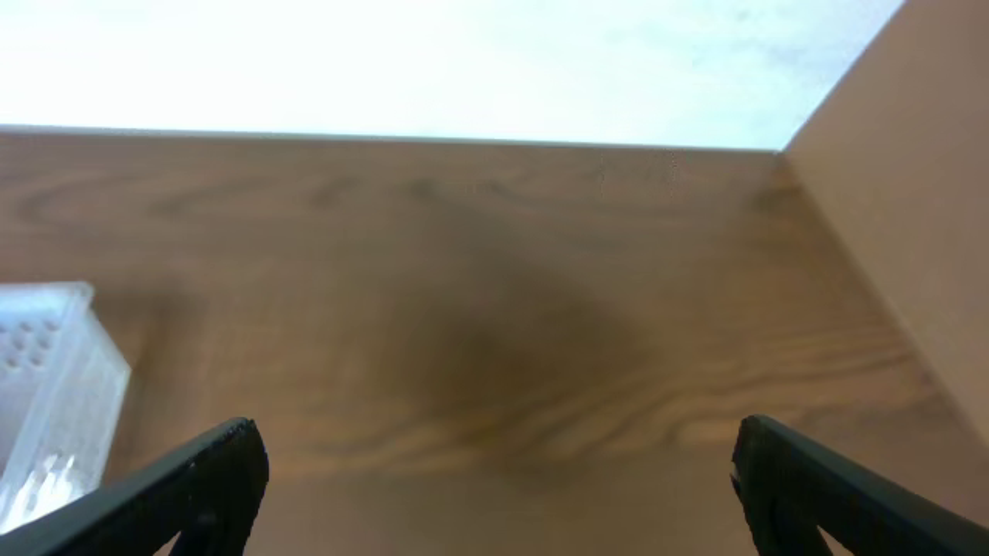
| fingertips to the white basket at (64, 365) along approach axis | 16.2 cm |
| L/R of the white basket at (64, 365) w.r.t. gripper | left |
